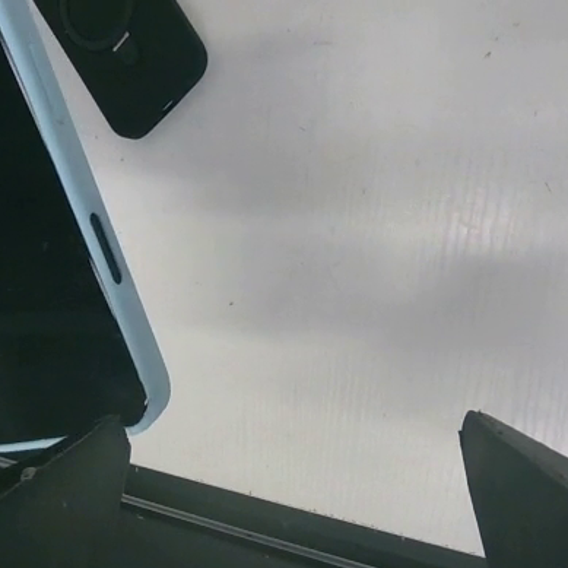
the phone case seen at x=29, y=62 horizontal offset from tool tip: Left by 60 mm.
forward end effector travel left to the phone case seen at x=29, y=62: 53 mm.
